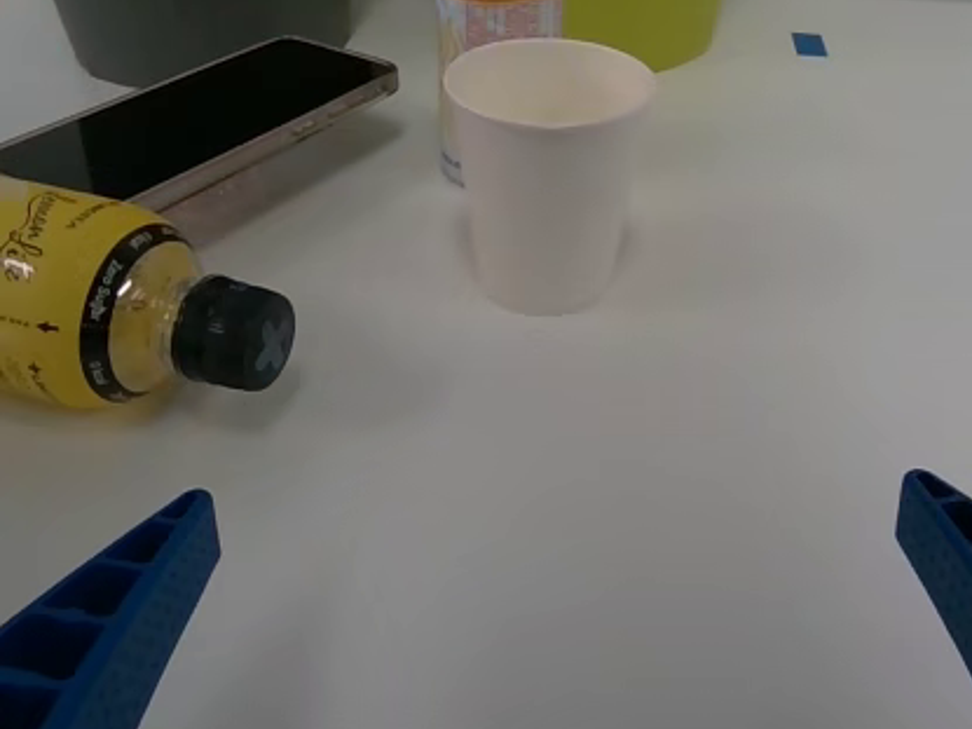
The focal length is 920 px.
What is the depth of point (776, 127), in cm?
47.3
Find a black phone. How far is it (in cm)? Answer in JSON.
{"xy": [181, 137], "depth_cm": 35.0}
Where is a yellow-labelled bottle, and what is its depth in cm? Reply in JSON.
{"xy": [80, 298], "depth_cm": 24.5}
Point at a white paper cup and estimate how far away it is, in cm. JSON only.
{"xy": [544, 153], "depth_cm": 29.0}
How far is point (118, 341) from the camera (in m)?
0.252
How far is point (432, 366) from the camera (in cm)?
31.2
